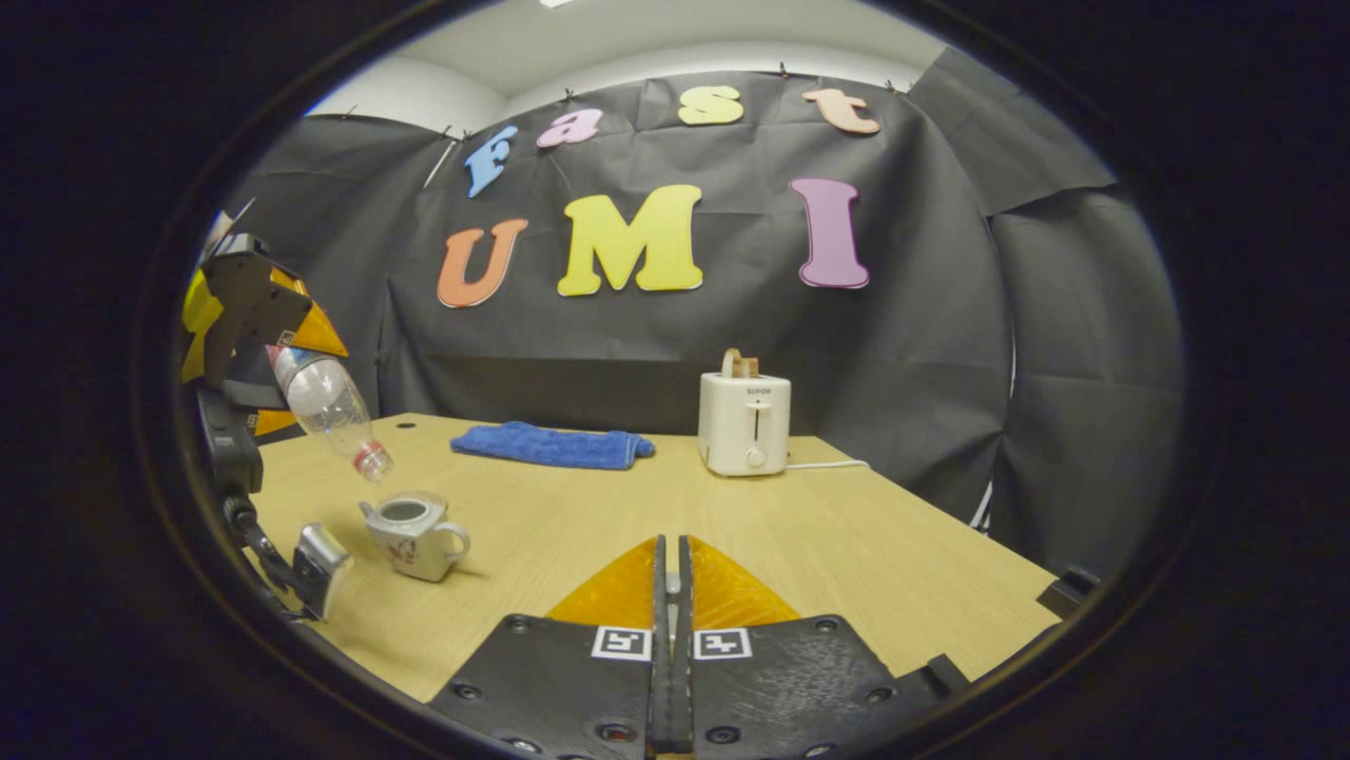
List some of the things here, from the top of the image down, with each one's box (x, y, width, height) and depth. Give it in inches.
- yellow letter M: [558, 185, 144, 111]; 28.0 in
- orange letter U: [437, 218, 90, 90]; 31.5 in
- white toaster: [697, 348, 94, 128]; 19.4 in
- blue towel: [450, 421, 204, 49]; 21.9 in

